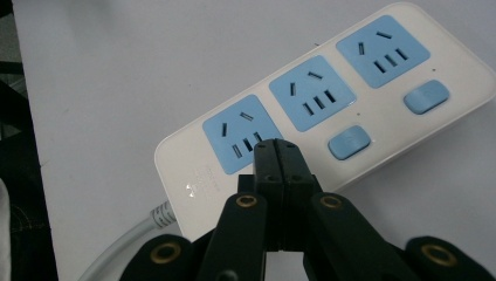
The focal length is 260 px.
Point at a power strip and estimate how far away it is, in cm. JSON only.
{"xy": [387, 82], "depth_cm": 12.5}
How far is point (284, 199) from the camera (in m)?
0.075
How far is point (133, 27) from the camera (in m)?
0.220
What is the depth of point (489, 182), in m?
0.127
